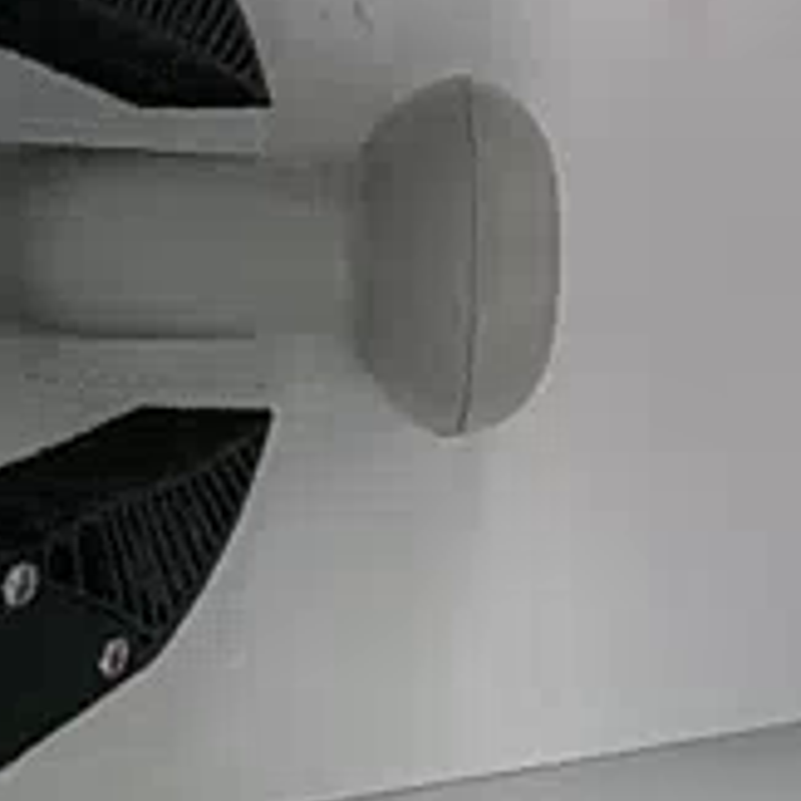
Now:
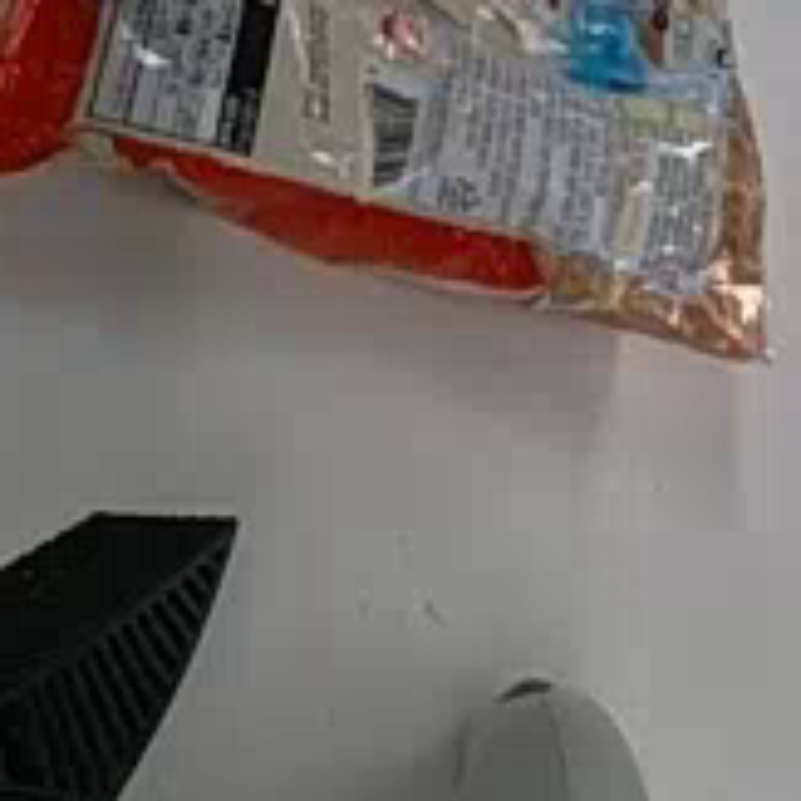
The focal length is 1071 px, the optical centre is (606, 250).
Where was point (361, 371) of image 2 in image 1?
out of view
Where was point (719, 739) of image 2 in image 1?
[642, 223]
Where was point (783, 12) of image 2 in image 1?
out of view
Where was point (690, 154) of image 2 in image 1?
out of view
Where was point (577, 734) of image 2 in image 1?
[490, 117]
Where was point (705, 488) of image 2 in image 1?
out of view
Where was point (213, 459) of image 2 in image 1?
out of view
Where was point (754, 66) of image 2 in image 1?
out of view
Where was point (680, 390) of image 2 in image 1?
out of view
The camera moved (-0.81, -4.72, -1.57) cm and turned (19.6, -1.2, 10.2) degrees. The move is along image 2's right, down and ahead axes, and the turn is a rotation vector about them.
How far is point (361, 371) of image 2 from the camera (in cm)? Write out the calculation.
In image 1: out of view, so can't triangulate
Depth by eye ≈ 27.6 cm
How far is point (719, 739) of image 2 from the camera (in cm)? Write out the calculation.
In image 1: (642, 223)
Lens distortion: small
Without the rotation = (642, 223) rotated by (-19.6, 1.2, -10.2) degrees = (695, 591)
Parallax in y = 591 − 739 = -148 px
Pixels from centre = 591 − 250 = 341 px
Depth = (focal length × move down − pixels from centre × move ahead) ÷ parallax = (1071 × (-4.72) − 341 × (-1.57)) ÷ (-148) = (-5055.12 − (-535.37)) ÷ (-148) = -4519.75 ÷ (-148) = 30.5 cm
